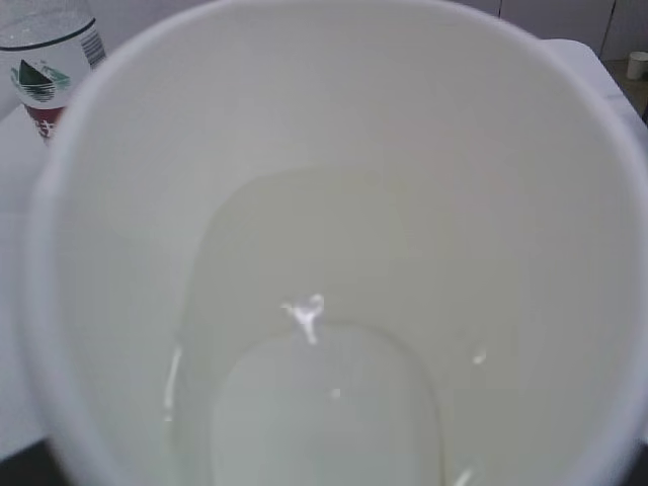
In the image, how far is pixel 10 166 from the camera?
1.376ft

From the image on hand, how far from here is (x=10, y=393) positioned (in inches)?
10.33

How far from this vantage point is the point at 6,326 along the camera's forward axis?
297 millimetres

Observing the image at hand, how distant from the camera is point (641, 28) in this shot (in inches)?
73.50

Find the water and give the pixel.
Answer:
[315,406]

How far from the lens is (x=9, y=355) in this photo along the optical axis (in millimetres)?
281

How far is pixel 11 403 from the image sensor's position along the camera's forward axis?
25.8cm

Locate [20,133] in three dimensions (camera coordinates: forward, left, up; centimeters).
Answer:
(45.7, 27.6, 8.5)

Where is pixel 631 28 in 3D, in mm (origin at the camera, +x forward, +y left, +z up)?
(1866, -1142, 736)

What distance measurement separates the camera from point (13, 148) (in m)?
0.44

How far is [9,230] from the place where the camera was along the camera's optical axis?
1.193 ft
